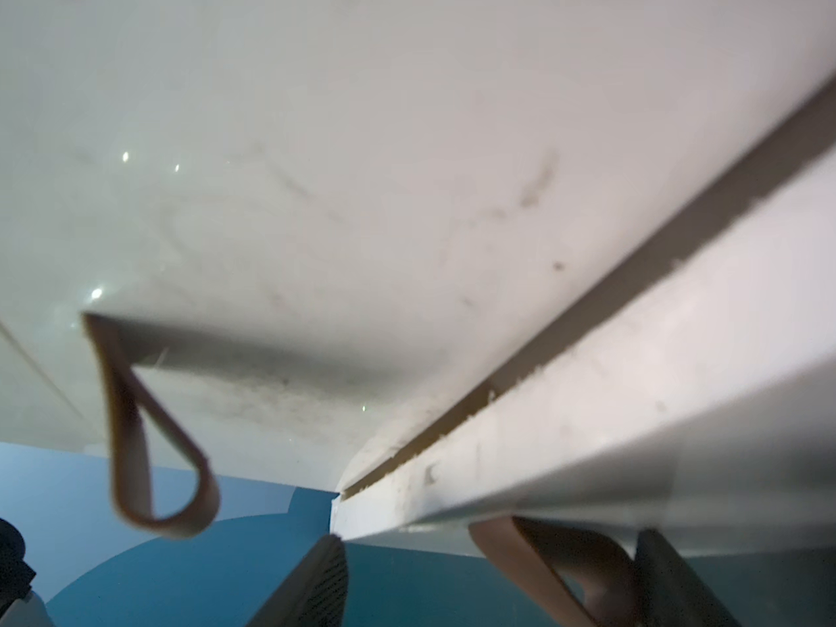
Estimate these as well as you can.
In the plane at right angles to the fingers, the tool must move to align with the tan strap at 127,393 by 5.0 cm to the left and 5.1 cm up.
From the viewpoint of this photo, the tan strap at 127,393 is 6.3 cm away.
